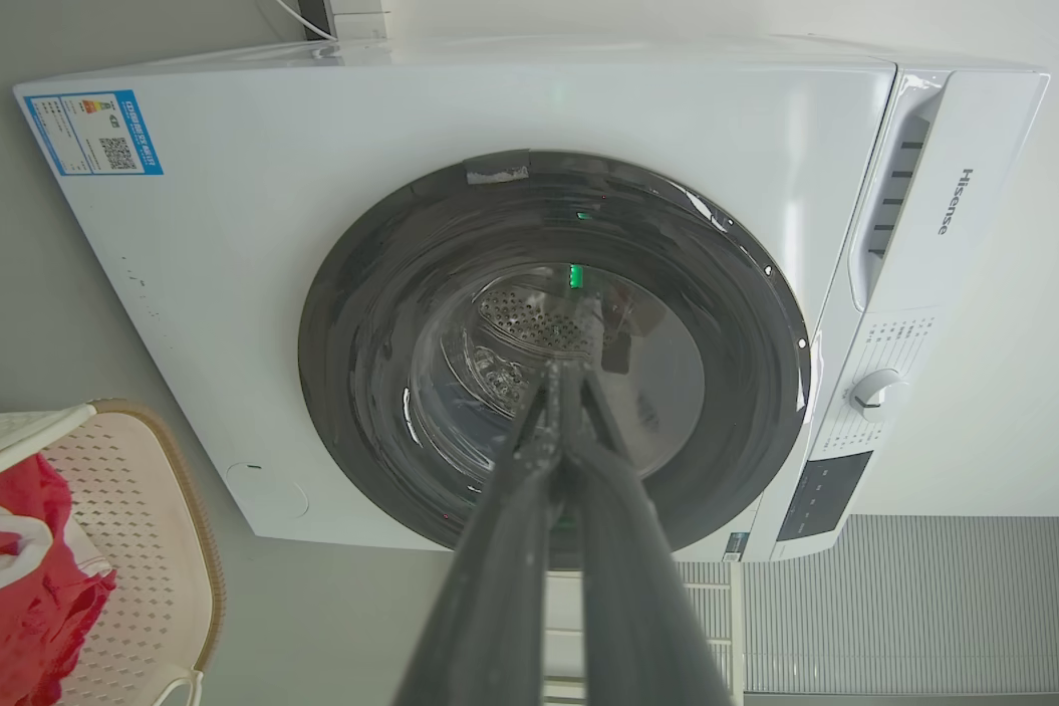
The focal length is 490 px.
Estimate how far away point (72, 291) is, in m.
0.486
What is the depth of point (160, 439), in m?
0.429
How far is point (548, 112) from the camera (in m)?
0.375
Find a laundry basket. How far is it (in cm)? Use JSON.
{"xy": [105, 443], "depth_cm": 42.6}
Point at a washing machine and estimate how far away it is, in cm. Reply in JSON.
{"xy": [395, 217], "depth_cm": 40.2}
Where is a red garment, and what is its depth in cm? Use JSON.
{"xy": [56, 604], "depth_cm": 39.5}
